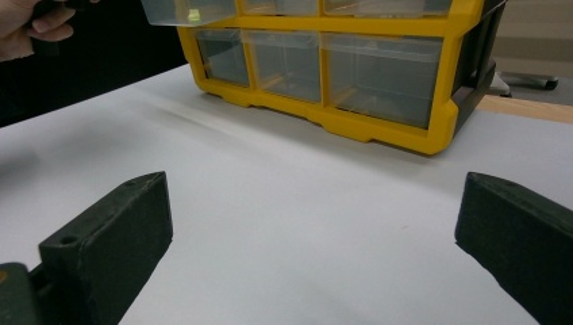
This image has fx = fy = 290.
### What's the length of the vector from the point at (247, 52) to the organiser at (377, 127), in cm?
Around 19.6 cm

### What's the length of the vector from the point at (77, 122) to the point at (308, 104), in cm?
Around 37.9 cm

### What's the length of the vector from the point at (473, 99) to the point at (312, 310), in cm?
Around 24.8 cm

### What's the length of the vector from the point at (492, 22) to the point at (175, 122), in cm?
Around 38.0 cm

